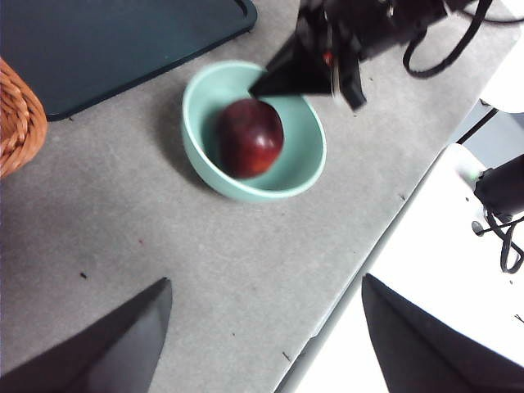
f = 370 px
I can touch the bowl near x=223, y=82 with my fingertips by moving 3.8 cm left, 5.2 cm up and 21.9 cm forward.
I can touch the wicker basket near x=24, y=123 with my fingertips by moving 13.9 cm left, 3.6 cm up and 10.8 cm forward.
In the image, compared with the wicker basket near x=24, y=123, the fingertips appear lower.
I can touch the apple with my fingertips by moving 1.5 cm left, 1.8 cm up and 17.4 cm forward.
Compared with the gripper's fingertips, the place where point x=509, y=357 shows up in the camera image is lower.
